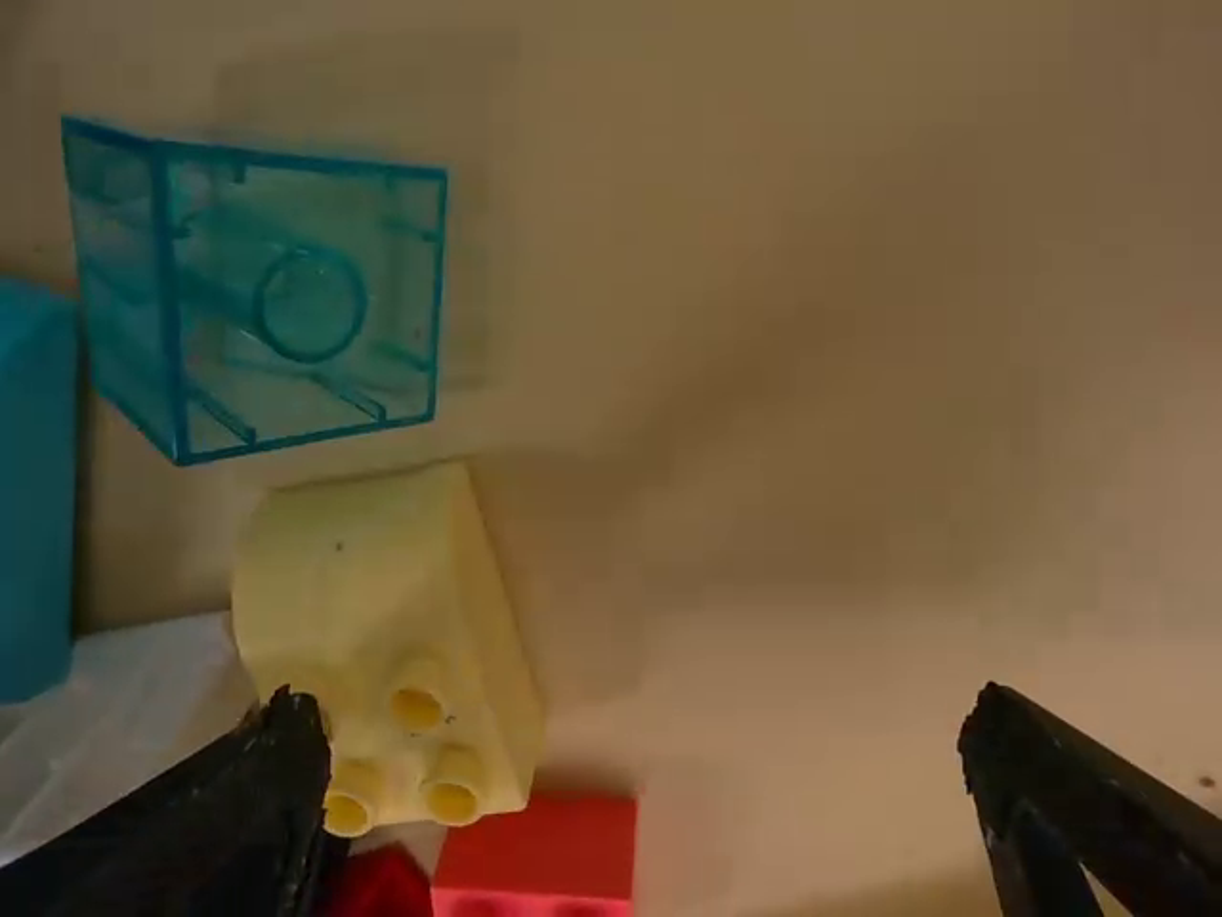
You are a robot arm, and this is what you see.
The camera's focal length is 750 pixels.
Grasp planning: width of the pale yellow block @ (x=384, y=612)?
Answer: 0.040 meters
I'd like the distance from the camera to the red block @ (x=539, y=856).
Answer: 0.124 meters
Work out how long the pale yellow block @ (x=384, y=612) is.
Answer: 0.056 meters
distance from camera to the pale yellow block @ (x=384, y=612)?
Answer: 0.105 meters
